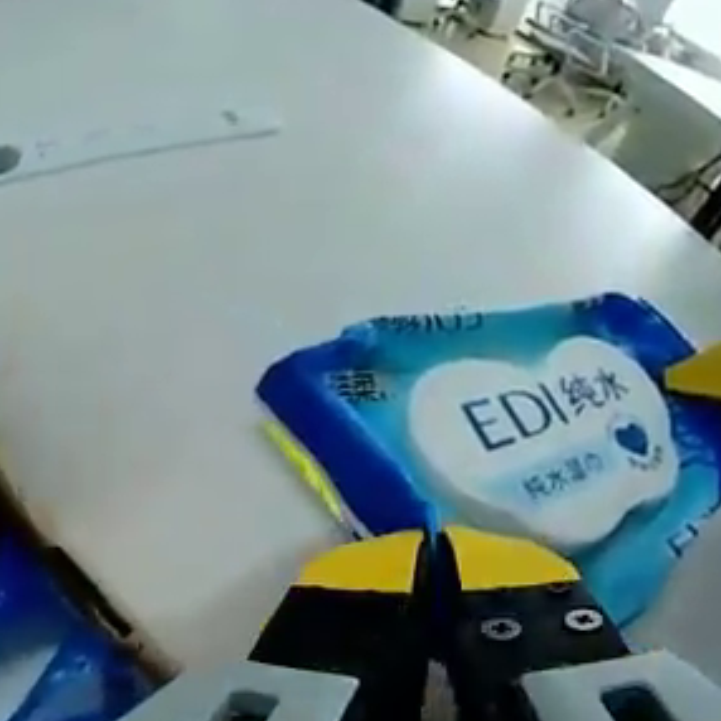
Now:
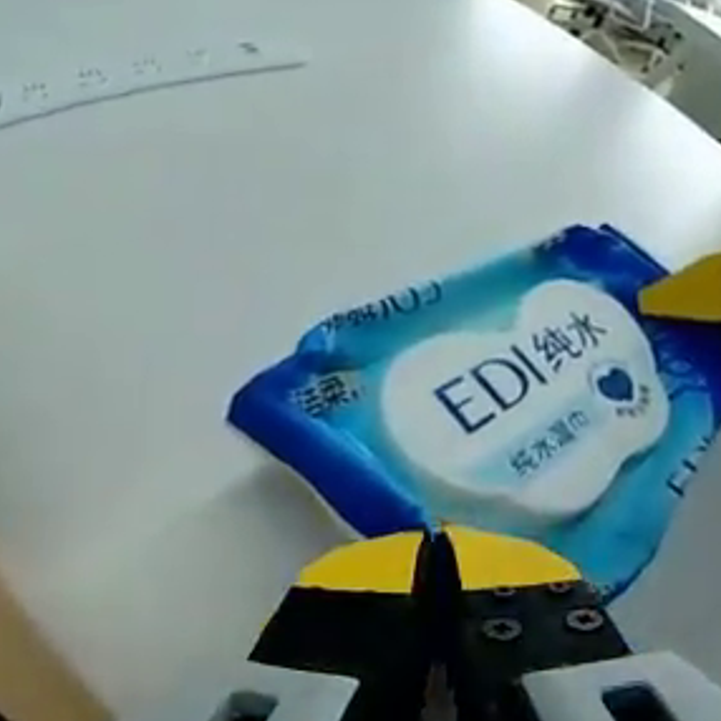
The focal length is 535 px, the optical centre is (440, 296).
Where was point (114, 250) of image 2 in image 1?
[134, 287]
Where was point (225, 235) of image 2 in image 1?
[222, 277]
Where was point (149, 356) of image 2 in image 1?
[168, 368]
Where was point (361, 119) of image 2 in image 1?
[328, 182]
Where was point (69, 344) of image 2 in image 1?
[103, 358]
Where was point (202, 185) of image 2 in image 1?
[201, 236]
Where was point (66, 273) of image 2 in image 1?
[96, 303]
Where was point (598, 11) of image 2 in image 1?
[556, 58]
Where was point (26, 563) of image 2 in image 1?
[73, 521]
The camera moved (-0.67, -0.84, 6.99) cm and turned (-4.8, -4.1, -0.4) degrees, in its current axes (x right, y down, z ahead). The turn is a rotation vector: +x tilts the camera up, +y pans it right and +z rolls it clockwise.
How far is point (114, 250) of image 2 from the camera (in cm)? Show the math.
Match in image 1: (134, 287)
Lens distortion: too large to triangulate
Estimated depth: about 20.9 cm
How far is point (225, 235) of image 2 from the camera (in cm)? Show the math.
Match in image 1: (222, 277)
Lens distortion: too large to triangulate
Estimated depth: about 23.7 cm
